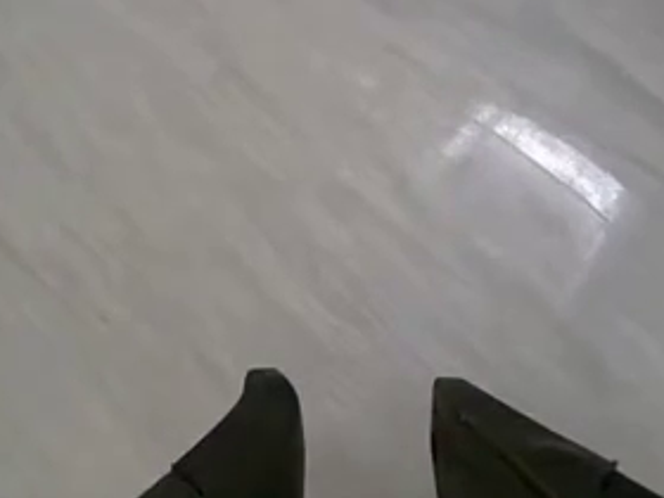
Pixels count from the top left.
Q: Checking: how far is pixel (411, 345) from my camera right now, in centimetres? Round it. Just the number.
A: 16
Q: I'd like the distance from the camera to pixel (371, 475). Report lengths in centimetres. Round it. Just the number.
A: 16
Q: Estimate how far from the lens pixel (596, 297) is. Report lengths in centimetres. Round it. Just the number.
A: 16
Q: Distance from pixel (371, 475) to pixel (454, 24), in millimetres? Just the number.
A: 101
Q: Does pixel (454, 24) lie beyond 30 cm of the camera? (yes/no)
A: No
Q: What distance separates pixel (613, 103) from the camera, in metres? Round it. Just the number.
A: 0.16
